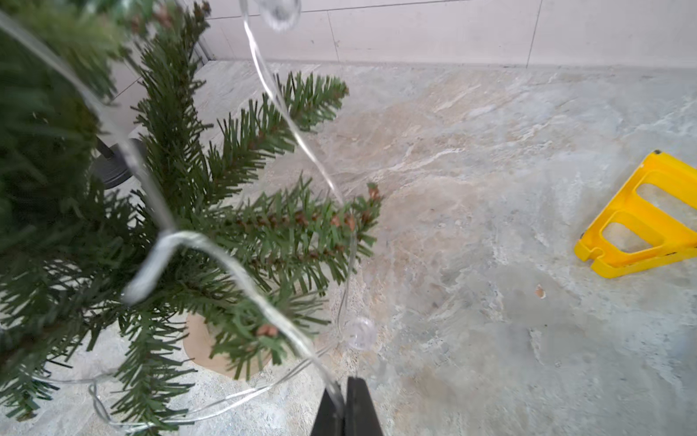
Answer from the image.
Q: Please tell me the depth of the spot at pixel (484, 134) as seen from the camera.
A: ~15.0 inches
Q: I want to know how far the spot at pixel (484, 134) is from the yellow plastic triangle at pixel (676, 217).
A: ~7.5 inches
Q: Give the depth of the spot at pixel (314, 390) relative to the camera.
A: ~10.2 inches
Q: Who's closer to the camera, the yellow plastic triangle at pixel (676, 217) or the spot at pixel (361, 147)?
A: the yellow plastic triangle at pixel (676, 217)
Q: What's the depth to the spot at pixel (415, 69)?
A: ~20.0 inches
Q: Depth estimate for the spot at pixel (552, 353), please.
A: ~9.1 inches
